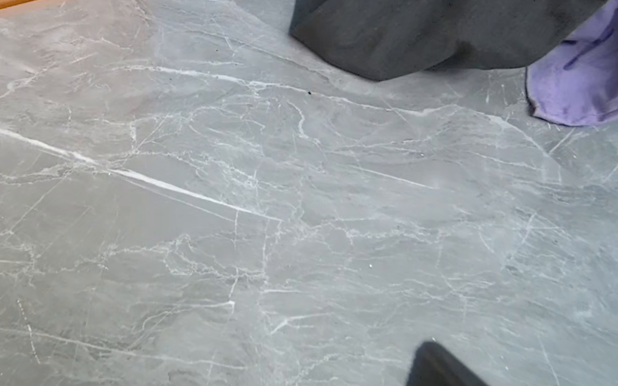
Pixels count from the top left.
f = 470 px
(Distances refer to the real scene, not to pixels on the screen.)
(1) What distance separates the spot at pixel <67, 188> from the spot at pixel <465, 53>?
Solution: 34.7 cm
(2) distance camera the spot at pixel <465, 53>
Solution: 43.8 cm
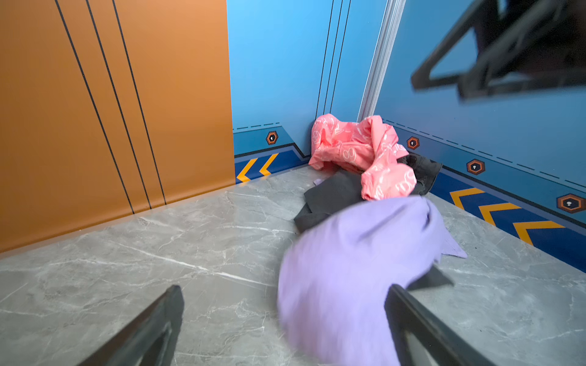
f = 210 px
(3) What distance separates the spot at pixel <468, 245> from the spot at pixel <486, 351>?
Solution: 25.1 cm
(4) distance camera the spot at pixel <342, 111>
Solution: 82.1 cm
